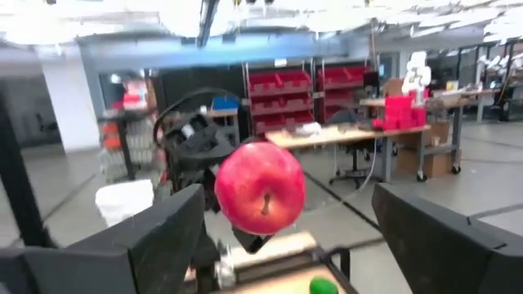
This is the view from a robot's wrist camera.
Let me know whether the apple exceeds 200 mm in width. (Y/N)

N

